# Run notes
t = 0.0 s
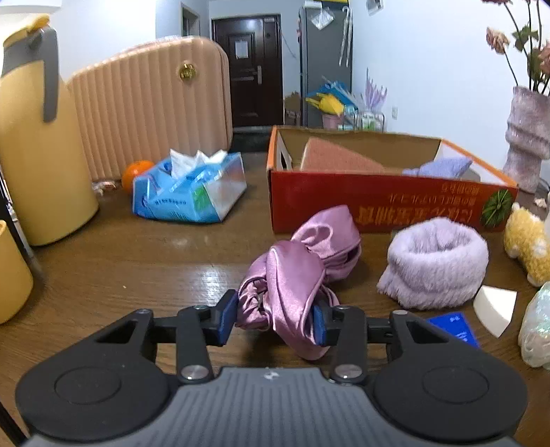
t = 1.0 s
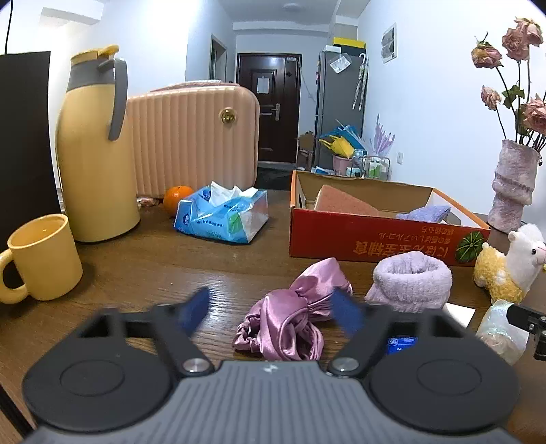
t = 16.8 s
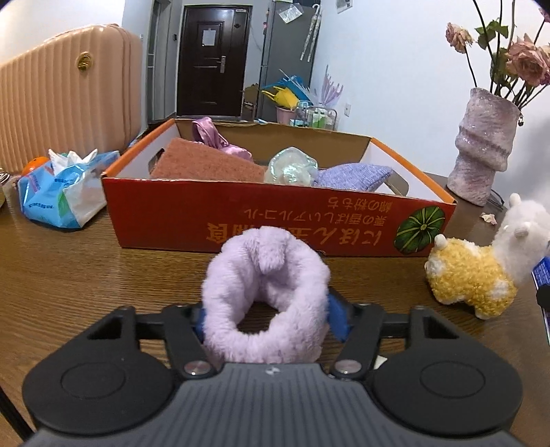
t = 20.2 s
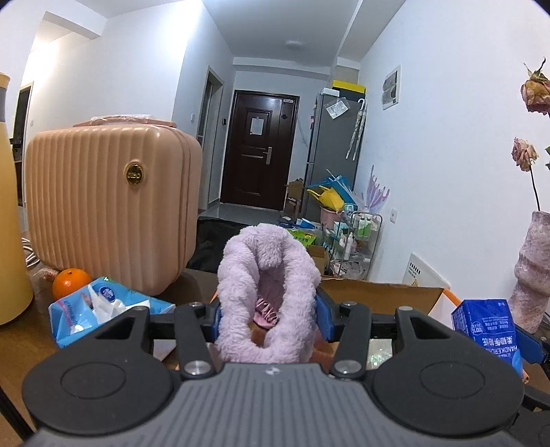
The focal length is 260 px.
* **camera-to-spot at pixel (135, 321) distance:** 7.9cm
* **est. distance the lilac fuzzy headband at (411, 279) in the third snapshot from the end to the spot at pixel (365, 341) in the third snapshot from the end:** 18.6cm
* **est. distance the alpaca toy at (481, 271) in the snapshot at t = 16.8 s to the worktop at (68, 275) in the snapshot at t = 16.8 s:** 35.2cm
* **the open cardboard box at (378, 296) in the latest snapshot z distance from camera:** 34.2cm
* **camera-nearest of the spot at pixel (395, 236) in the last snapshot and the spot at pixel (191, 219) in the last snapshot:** the spot at pixel (191, 219) in the last snapshot
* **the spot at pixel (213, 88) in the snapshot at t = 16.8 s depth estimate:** 394.6cm
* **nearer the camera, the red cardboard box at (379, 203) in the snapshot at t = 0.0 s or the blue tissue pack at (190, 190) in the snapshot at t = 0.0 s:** the red cardboard box
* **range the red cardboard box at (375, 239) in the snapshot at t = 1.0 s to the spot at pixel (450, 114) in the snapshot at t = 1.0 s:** 122.7cm
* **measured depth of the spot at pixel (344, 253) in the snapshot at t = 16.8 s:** 23.3cm
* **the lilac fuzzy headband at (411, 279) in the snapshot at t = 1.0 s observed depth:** 22.2cm
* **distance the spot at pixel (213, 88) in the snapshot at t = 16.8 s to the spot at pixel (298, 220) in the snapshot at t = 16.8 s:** 461.3cm
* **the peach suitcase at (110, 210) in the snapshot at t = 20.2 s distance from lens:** 28.0cm
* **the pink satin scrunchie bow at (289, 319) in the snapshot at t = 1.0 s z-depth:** 17.8cm
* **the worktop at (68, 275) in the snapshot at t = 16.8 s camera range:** 16.8cm
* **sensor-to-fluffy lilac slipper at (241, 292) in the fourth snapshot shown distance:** 12.0cm
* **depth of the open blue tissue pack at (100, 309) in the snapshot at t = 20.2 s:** 19.9cm
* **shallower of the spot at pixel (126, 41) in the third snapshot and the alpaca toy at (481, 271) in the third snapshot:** the alpaca toy at (481, 271) in the third snapshot
